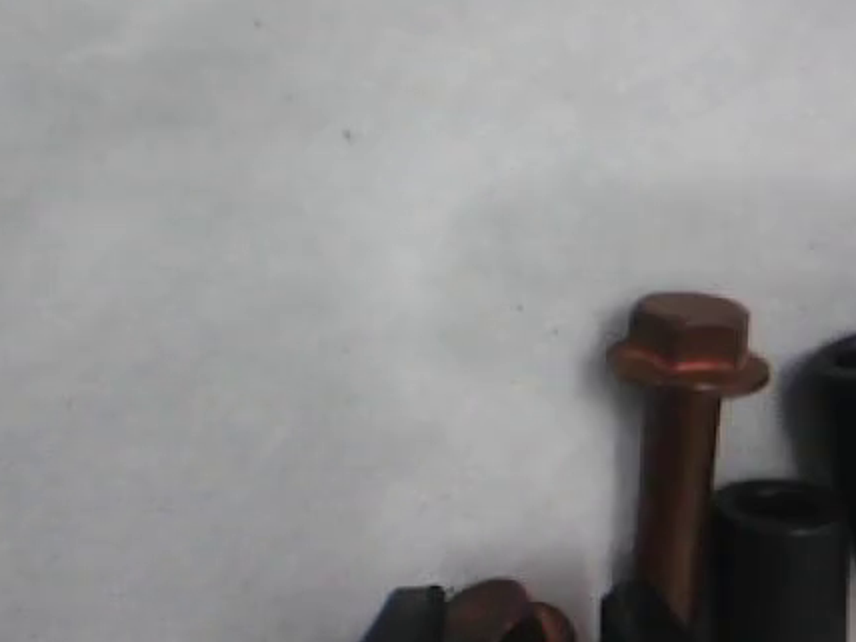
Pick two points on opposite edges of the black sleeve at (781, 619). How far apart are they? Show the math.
Real size ~ 1.7 cm
Edge pixels: (713, 619), (847, 619)
Size in the image = 847 - 713 = 134 px
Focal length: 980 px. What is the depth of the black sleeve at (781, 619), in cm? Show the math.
Distance from the camera = focal length * real size / size in the image = 980 * 1.7 / 134 = 12.4 cm
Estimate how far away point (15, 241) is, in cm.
11.6
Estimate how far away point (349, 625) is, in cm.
13.5
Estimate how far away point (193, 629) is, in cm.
13.1
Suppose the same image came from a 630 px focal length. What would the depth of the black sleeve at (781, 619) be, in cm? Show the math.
Distance from the camera = focal length * real size / size in the image = 630 * 1.7 / 134 = 8.0 cm
